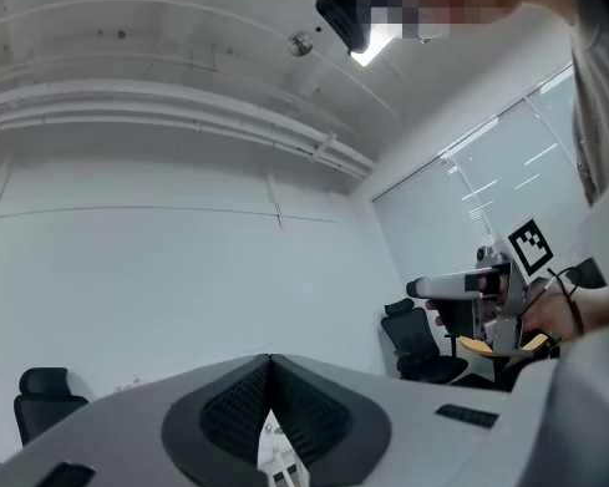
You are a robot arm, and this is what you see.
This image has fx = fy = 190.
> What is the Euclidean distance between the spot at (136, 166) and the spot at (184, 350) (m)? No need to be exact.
around 1.4 m
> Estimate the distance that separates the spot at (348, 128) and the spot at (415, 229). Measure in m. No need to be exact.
around 1.6 m
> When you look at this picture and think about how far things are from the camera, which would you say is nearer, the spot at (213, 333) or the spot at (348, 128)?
the spot at (213, 333)
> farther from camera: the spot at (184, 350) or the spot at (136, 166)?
the spot at (136, 166)
